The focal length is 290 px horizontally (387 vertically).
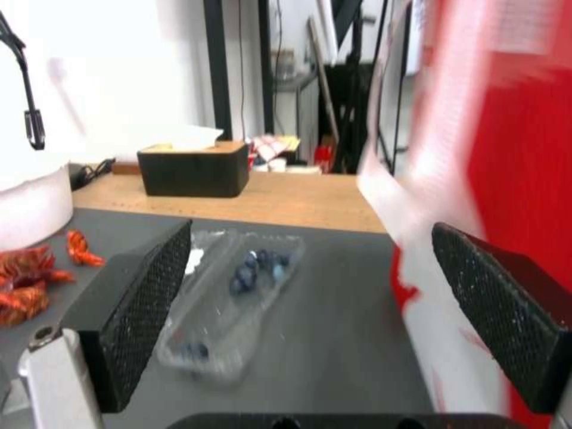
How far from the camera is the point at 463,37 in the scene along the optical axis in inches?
4.58

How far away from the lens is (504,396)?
0.144 meters

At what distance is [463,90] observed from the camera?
0.120m

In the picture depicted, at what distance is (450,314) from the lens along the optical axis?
19.3 centimetres

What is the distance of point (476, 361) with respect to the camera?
0.165 m
